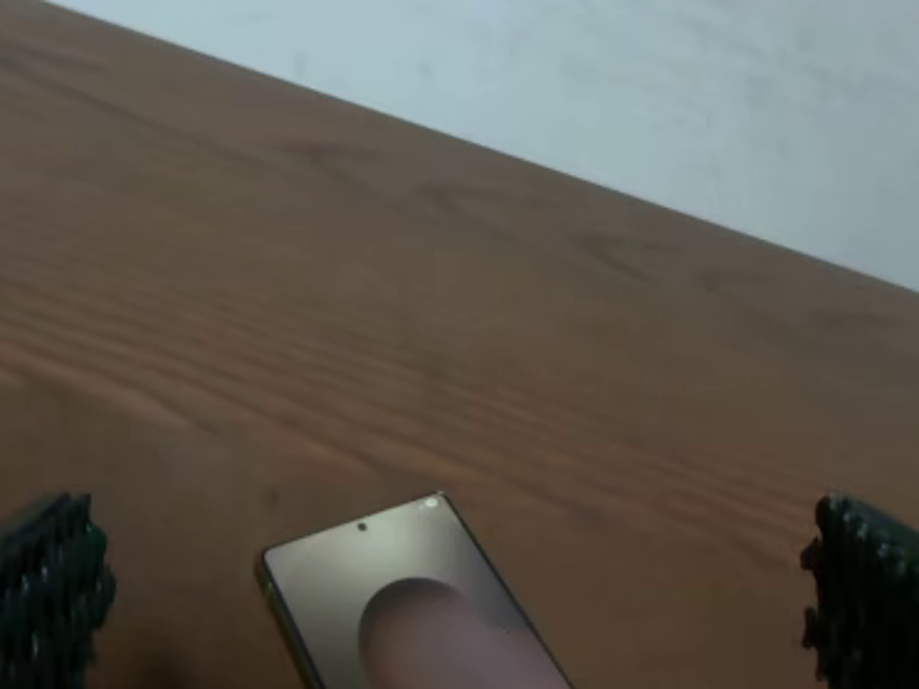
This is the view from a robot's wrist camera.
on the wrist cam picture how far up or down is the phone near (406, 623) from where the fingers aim 14.8 centimetres down
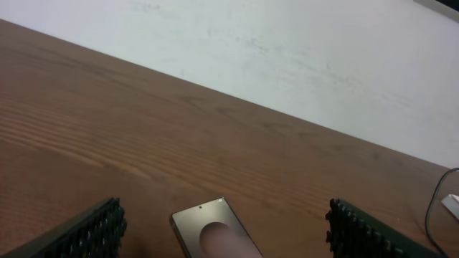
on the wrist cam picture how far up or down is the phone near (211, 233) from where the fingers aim 14.7 centimetres down
